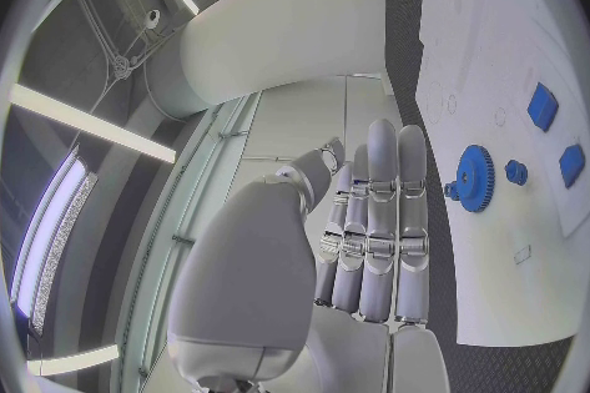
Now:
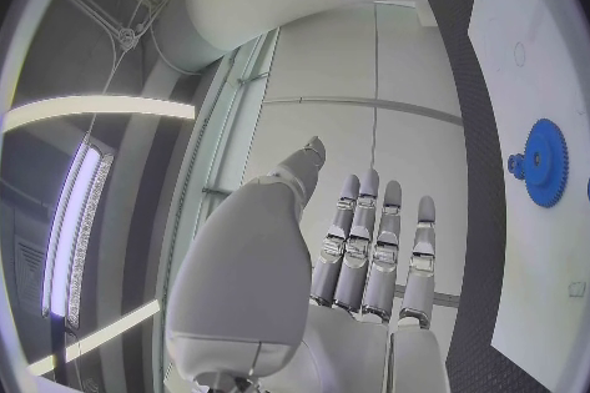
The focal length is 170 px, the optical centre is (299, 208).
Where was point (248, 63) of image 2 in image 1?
[230, 120]
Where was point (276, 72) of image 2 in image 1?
[255, 132]
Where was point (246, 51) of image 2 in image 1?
[228, 109]
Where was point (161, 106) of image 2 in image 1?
[143, 143]
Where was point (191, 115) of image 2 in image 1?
[170, 159]
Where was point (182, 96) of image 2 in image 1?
[163, 139]
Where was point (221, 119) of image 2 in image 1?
[198, 169]
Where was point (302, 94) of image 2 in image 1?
[277, 154]
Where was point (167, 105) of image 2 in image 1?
[149, 143]
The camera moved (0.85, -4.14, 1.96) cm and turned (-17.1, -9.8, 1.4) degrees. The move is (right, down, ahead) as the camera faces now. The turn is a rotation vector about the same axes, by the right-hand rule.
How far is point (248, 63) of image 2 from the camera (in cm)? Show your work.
Match in image 1: (230, 120)
Lens distortion: too large to triangulate
Estimated depth ≈ 172.4 cm
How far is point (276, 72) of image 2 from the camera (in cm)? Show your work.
Match in image 1: (255, 132)
Lens distortion: too large to triangulate
Estimated depth ≈ 131.2 cm
